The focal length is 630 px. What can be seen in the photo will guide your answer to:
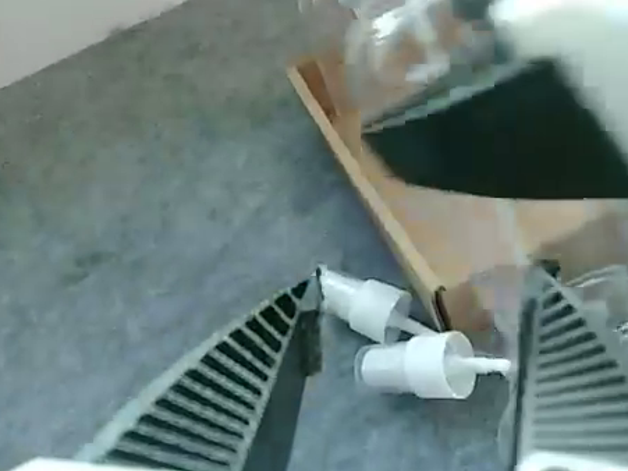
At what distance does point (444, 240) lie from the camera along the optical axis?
0.272 metres

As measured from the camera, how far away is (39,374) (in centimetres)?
30.1

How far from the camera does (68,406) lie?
28.6 cm

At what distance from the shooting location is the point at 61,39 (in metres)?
0.447

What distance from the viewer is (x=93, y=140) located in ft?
1.279

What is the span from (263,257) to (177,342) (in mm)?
54

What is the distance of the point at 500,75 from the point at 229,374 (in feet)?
0.205

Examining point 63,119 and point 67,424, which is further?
point 63,119

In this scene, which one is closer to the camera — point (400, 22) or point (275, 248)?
point (400, 22)

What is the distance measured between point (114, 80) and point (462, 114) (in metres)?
0.379

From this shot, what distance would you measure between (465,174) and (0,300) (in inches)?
12.16

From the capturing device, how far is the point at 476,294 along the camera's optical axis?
0.734 feet

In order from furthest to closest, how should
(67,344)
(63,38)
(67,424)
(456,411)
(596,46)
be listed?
(63,38) > (67,344) > (67,424) > (456,411) > (596,46)

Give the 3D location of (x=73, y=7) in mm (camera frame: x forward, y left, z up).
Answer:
(434, 166, 158)

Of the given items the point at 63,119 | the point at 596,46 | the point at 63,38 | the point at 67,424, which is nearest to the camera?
the point at 596,46

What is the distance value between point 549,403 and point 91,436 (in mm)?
232

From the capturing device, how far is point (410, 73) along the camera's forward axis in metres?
0.123

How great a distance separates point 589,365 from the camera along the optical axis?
3.75 inches

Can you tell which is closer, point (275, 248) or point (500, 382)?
point (500, 382)

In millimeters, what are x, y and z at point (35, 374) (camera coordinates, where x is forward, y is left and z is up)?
(302, 129, -64)

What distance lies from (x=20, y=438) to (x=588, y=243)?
0.249 metres

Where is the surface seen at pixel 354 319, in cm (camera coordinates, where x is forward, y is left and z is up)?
(24.9, -1.6, -3.3)

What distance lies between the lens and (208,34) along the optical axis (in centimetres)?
41.8
